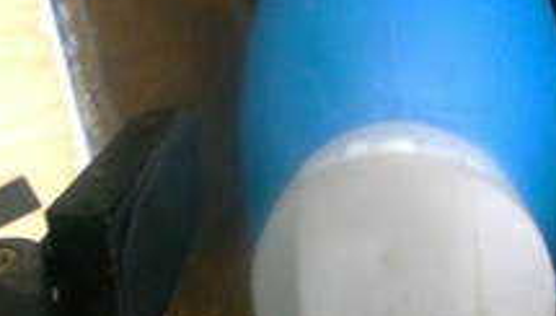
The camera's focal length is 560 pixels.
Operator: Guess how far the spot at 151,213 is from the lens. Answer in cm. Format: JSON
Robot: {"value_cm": 7.6}
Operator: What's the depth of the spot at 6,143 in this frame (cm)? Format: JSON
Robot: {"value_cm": 32.6}
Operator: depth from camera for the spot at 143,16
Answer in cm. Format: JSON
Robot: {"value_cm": 10.6}
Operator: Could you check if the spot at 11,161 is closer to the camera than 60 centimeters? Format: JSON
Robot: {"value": true}
